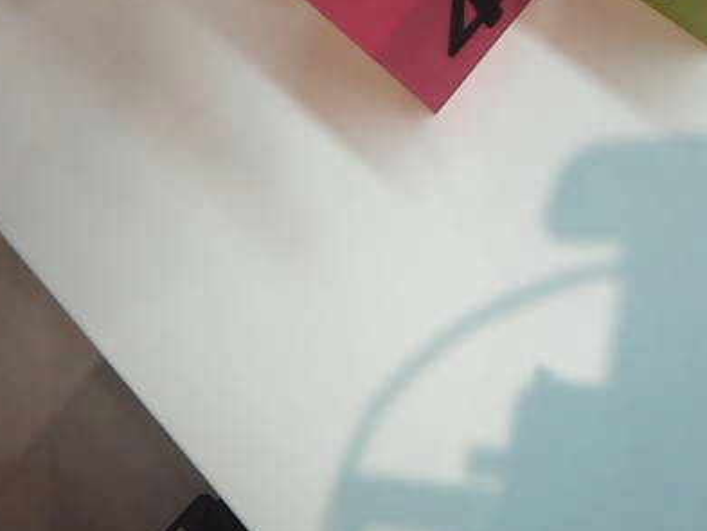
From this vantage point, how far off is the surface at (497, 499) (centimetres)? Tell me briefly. The range from the camera to the surface at (497, 499) is 23.1 centimetres.
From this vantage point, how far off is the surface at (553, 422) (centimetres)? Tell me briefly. The range from the camera to the surface at (553, 422) is 22.7 centimetres.
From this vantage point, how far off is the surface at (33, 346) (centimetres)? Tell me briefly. The range from the camera to the surface at (33, 346) is 132.8 centimetres.
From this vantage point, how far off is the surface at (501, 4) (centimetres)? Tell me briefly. The range from the camera to the surface at (501, 4) is 23.3 centimetres.
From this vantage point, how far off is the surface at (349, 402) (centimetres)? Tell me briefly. The range from the camera to the surface at (349, 402) is 25.3 centimetres.
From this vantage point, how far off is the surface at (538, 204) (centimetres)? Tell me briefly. The range from the camera to the surface at (538, 204) is 23.6 centimetres.
